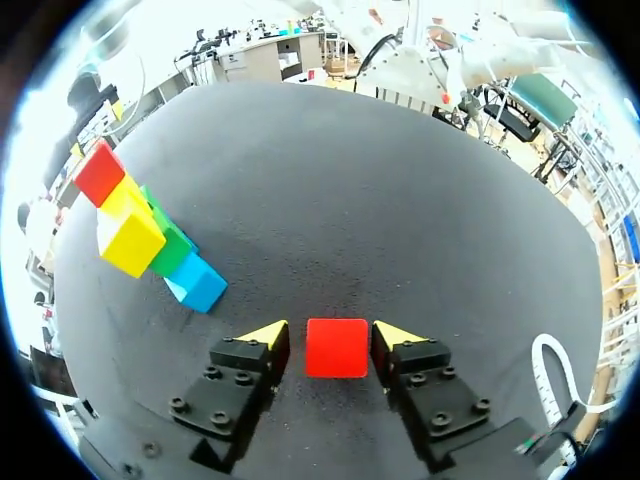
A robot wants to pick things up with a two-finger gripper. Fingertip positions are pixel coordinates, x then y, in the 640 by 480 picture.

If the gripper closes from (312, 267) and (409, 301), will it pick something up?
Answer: No

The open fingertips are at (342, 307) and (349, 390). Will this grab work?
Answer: Yes

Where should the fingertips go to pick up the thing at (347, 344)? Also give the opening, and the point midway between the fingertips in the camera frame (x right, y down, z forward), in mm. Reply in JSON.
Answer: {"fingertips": [[293, 348], [381, 347]], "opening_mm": 52, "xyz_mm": [5, 61, 113]}

